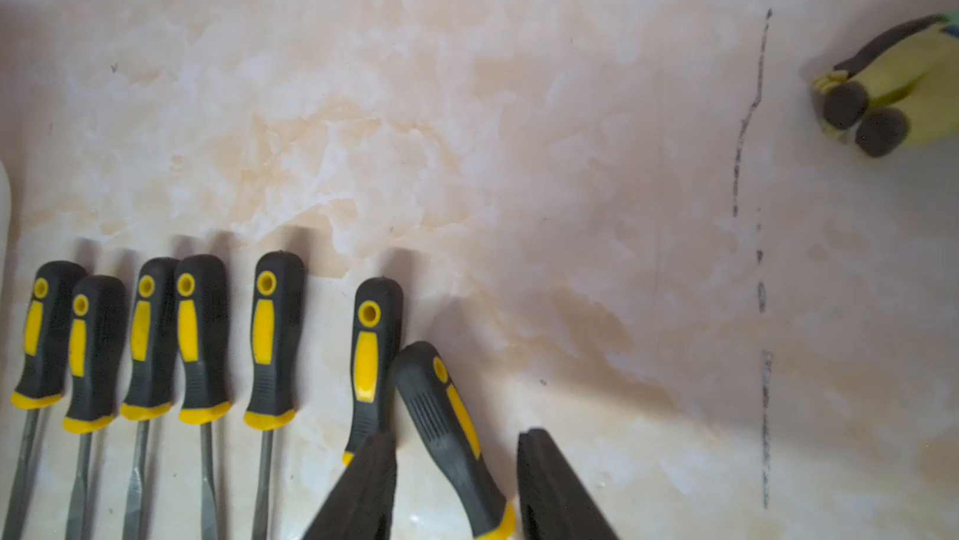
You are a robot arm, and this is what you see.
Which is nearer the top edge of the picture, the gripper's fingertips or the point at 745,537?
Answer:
the gripper's fingertips
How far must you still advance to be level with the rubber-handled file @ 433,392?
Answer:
1.2 inches
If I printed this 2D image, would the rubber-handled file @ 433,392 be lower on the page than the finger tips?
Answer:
no
